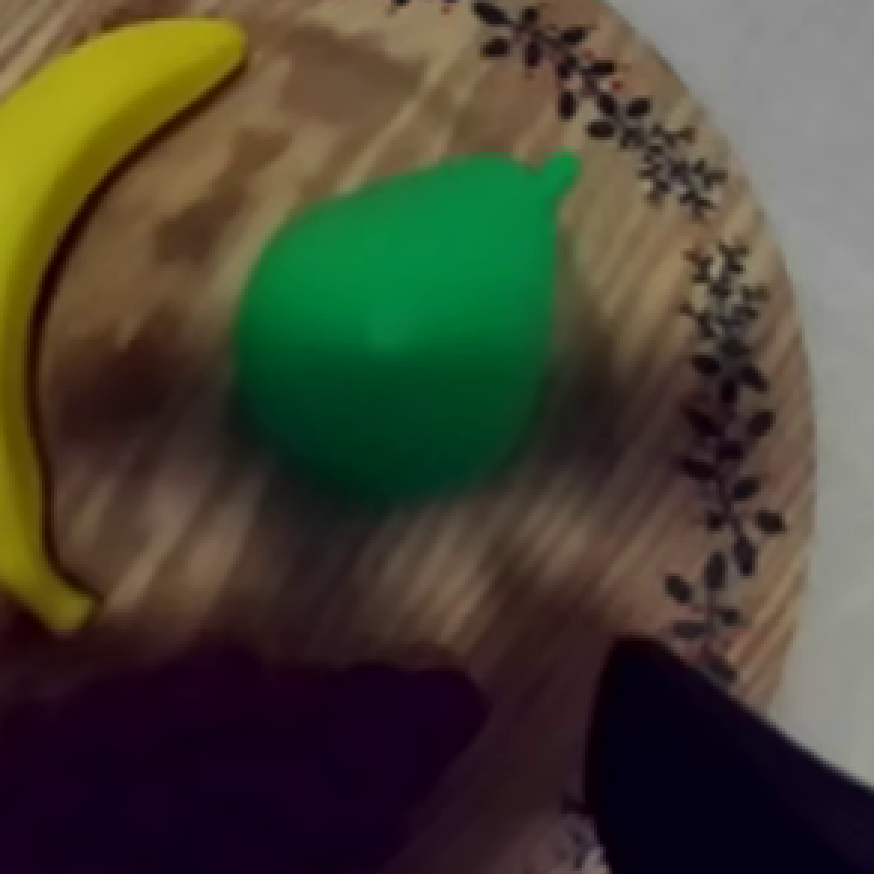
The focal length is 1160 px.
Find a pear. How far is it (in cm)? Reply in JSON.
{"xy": [398, 323], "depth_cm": 22.3}
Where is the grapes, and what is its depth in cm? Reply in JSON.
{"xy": [174, 786], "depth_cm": 21.9}
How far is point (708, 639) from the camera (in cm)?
24.1
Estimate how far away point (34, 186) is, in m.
0.249
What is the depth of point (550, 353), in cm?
26.1
